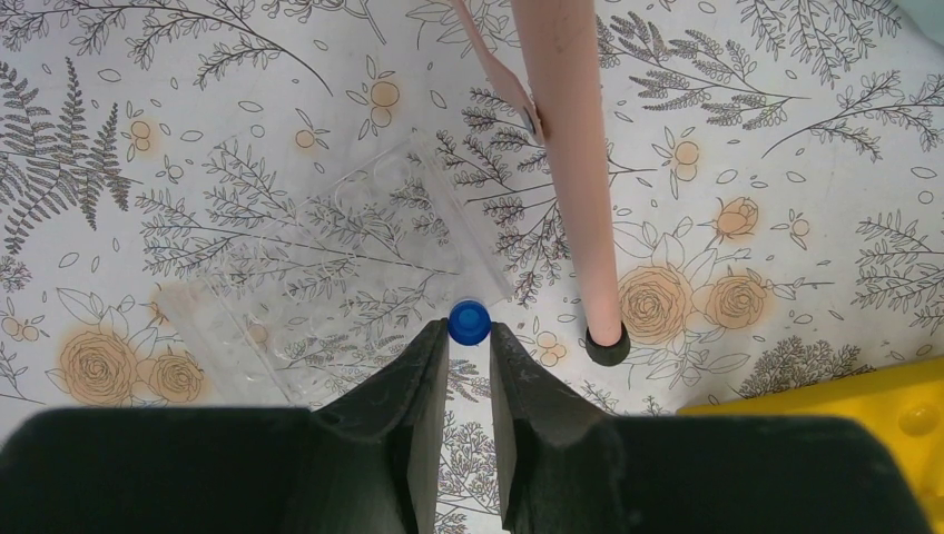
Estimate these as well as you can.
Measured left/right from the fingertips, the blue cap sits 1 millimetre to the right.
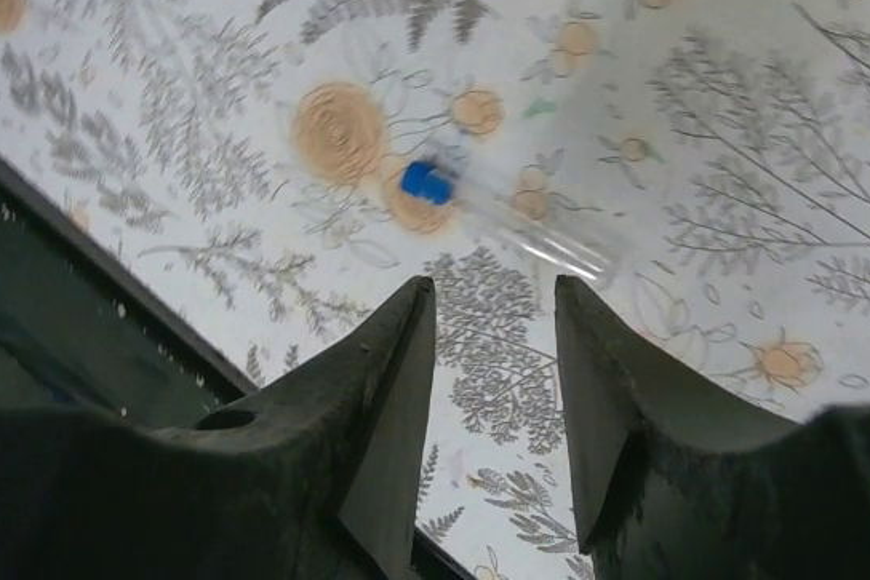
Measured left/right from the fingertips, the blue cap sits 24 millimetres to the left.
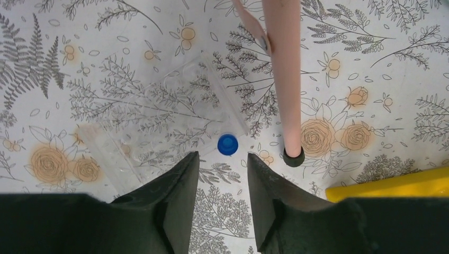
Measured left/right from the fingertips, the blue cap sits 4 millimetres to the right.
